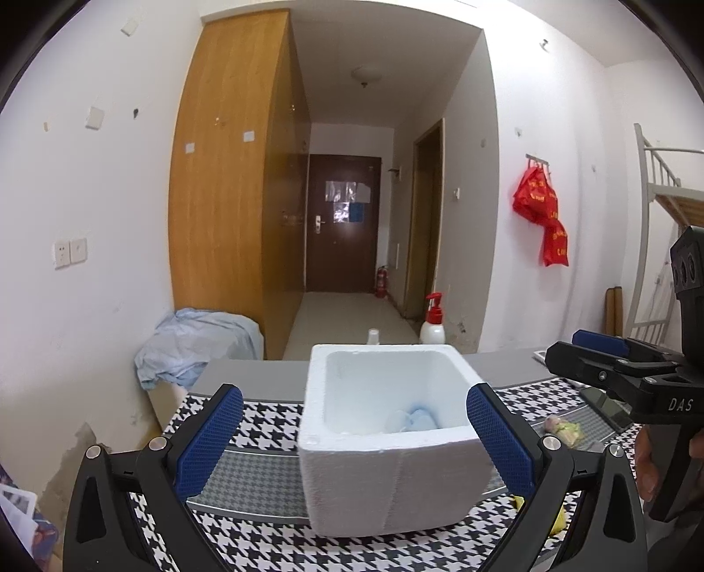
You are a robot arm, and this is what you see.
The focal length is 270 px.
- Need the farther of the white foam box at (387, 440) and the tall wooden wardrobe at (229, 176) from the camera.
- The tall wooden wardrobe.
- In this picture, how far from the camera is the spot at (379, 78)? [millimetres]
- 1930 mm.
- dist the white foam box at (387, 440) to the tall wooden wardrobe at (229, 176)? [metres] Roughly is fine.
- 1.46 m.
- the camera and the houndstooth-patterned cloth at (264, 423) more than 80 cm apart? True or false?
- False.
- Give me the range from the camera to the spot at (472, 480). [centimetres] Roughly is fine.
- 19 cm.
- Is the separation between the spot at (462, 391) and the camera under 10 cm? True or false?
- False.
